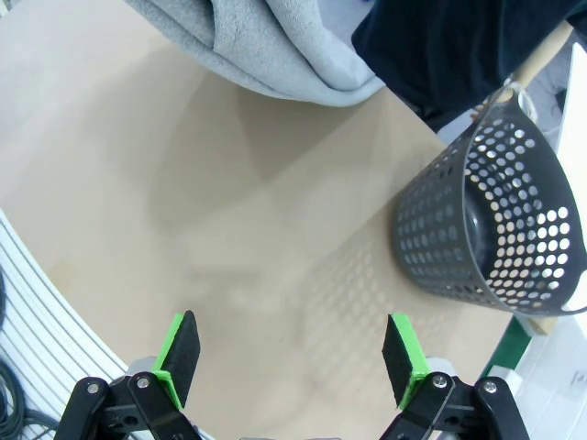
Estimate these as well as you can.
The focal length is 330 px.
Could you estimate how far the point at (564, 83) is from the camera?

roughly 216.8 centimeters

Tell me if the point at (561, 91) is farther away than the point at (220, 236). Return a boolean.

true

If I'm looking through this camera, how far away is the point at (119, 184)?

roughly 41.0 centimeters

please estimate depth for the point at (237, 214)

roughly 44.1 centimeters

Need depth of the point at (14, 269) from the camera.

roughly 35.2 centimeters

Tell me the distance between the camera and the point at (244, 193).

roughly 44.8 centimeters

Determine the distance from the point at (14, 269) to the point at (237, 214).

roughly 34.5 centimeters

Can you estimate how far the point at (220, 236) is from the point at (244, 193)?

roughly 6.7 centimeters

